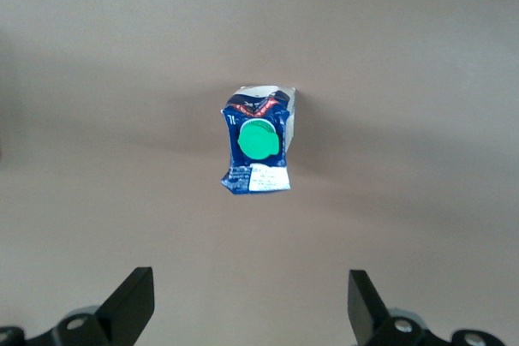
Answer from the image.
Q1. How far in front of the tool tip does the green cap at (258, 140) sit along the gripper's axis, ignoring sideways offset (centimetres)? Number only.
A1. 12.1

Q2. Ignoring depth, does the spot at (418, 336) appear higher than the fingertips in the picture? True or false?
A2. false

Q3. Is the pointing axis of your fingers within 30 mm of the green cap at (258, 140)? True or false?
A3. false

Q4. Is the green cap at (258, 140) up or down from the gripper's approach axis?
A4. up

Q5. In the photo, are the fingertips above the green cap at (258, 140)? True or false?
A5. false

